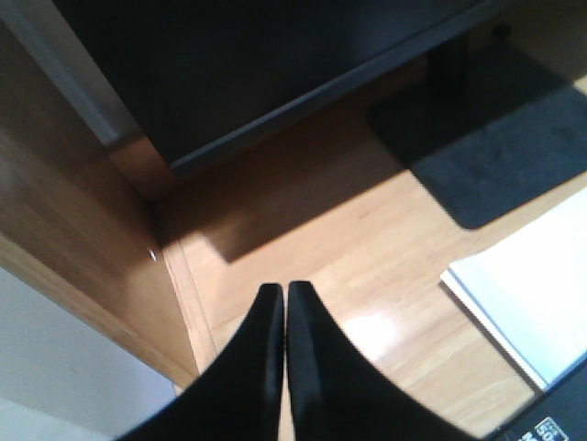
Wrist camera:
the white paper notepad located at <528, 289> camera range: 32.3 cm
